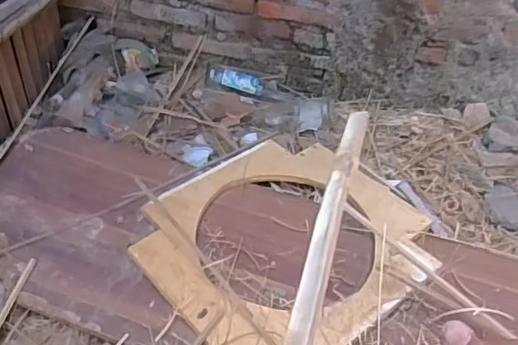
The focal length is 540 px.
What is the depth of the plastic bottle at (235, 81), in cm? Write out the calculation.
Endpoints: (208, 72), (263, 88)
Physical size ≈ 15.2 cm
Apparent size = √((263 - 208)² + (88 - 72)²) = 57 px
Depth = focal length · physical size / apparent size = 540 · 15.2 / 57 = 144.0 cm
